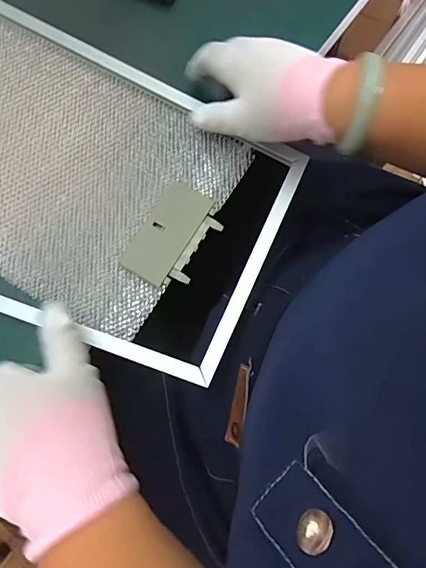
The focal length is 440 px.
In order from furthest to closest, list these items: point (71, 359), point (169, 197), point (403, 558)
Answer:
1. point (169, 197)
2. point (71, 359)
3. point (403, 558)

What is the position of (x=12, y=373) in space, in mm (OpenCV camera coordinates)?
(-125, 55, 283)

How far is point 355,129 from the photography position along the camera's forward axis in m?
0.315

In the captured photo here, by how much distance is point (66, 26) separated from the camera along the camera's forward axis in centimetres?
47.9

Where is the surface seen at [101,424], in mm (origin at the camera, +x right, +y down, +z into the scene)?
(-65, 81, 266)

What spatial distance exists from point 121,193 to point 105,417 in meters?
0.191

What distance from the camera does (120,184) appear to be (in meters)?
0.380

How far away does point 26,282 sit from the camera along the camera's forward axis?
14.06 inches

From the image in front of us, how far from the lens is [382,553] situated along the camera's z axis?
0.468 feet

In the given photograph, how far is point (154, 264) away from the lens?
0.355 m

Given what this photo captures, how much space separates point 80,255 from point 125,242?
1.50 inches

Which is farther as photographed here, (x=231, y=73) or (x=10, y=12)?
(x=10, y=12)

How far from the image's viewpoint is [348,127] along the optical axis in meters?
0.314

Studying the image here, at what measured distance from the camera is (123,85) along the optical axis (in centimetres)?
39.5

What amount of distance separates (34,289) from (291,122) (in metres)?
0.237

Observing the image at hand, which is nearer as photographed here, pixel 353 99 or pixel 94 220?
pixel 353 99

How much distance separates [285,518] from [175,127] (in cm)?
31.7

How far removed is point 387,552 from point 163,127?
344 mm

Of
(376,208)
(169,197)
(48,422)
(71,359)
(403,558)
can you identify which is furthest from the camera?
(376,208)

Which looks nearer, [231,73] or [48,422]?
[48,422]

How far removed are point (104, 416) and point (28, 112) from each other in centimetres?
28.3

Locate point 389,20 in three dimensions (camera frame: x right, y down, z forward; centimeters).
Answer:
(53.6, -79.8, 128.3)

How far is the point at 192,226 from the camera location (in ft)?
1.186
